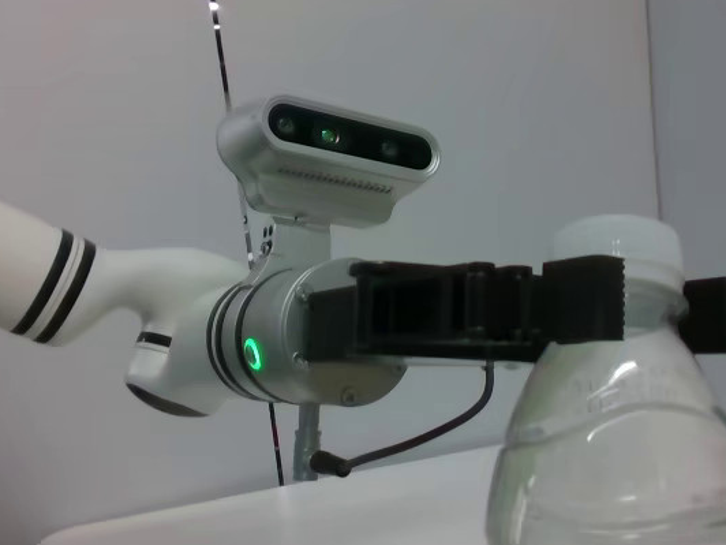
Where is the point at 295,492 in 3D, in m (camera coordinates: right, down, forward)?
(-0.061, 0.199, 0.758)

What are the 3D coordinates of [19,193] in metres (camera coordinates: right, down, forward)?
(-0.284, -0.066, 0.705)

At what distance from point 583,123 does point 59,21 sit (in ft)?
1.55

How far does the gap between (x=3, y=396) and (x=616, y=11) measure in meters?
0.65

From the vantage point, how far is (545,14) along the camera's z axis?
29.96 inches

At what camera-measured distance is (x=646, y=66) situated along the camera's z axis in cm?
78.4

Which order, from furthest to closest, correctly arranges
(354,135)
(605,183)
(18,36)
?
(605,183), (18,36), (354,135)

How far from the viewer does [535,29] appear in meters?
0.76

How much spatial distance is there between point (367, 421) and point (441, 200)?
224mm

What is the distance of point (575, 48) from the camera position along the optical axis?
0.77 metres

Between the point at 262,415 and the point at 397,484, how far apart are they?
0.14 metres

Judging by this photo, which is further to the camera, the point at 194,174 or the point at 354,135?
the point at 194,174

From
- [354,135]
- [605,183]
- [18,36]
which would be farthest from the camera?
[605,183]

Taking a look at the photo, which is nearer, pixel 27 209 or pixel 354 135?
pixel 354 135

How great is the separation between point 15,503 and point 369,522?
0.31 meters

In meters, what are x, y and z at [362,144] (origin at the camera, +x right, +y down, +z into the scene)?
(0.000, -0.044, 0.284)

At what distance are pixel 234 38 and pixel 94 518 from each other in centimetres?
43.9

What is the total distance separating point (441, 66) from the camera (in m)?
0.75

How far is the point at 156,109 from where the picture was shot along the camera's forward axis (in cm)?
71.6

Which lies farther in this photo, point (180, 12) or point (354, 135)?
point (180, 12)

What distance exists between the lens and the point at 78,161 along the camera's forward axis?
710mm

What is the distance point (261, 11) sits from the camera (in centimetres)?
71.8

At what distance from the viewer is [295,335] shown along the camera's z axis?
0.804 ft
